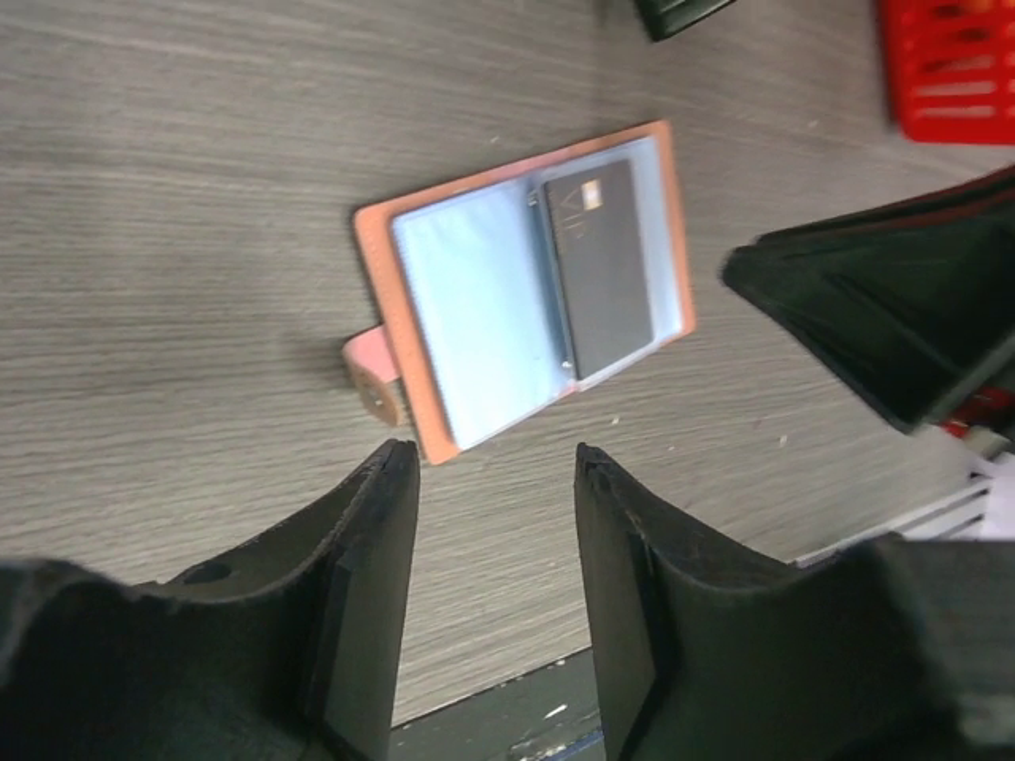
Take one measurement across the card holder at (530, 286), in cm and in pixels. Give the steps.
Real size ≈ 10.0 cm
Edges: (500, 167), (568, 394)
Size in the image = √((568 − 500)² + (394 − 167)²) = 237 px
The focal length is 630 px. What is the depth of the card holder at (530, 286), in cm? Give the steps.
Distance = focal length × real size ÷ size in the image = 630 × 10.0 ÷ 237 = 26.6 cm
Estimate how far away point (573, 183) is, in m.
0.252
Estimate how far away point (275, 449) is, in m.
0.217
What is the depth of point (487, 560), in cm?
28.3
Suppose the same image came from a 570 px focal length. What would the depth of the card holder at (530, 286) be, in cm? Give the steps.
Distance = focal length × real size ÷ size in the image = 570 × 10.0 ÷ 237 = 24.1 cm
